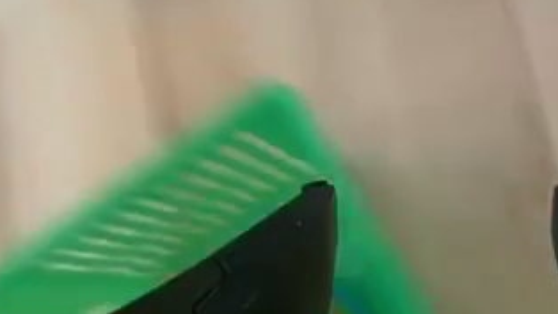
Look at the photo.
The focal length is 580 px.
the spot at pixel (x=452, y=240) z distance from camera: 18 centimeters
the spot at pixel (x=66, y=119) depth estimate: 25 centimeters
less depth (the spot at pixel (x=555, y=141) vs the spot at pixel (x=137, y=155)): the spot at pixel (x=555, y=141)
